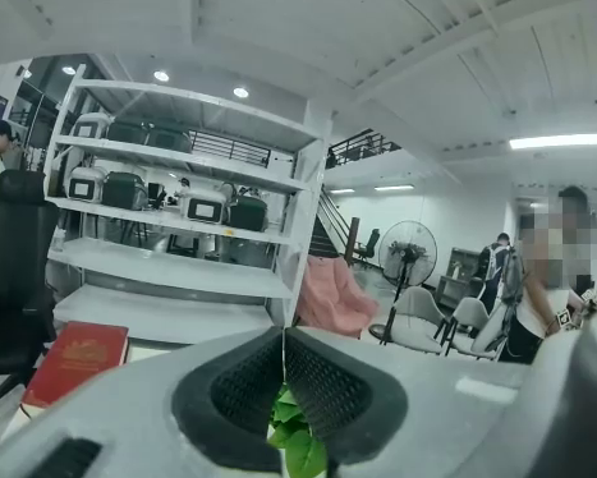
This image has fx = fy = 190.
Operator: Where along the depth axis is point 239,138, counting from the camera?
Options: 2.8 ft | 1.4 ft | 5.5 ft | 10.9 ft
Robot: 5.5 ft
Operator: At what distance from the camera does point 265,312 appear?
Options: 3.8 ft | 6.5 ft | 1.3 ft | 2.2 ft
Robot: 6.5 ft
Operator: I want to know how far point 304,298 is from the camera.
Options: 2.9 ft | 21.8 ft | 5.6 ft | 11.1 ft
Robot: 5.6 ft
